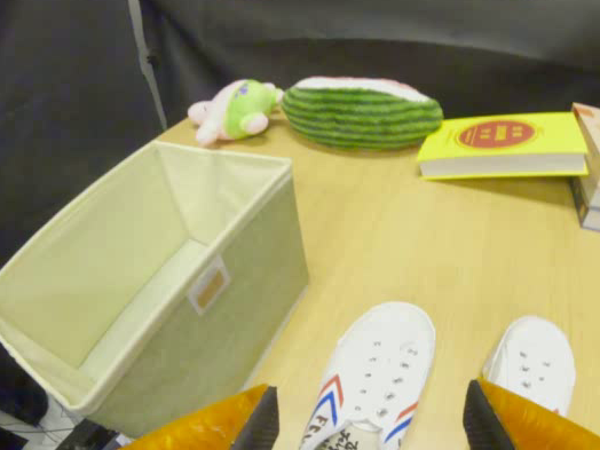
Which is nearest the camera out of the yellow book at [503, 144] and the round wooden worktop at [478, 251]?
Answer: The round wooden worktop.
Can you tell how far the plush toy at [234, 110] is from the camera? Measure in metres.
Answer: 0.705 m.
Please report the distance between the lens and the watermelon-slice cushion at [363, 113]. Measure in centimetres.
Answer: 59.4 cm.
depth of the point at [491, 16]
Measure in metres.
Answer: 0.607 m.
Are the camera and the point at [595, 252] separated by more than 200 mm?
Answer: Yes.
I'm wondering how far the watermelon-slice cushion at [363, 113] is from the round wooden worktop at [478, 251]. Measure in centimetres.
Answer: 32.1 cm.
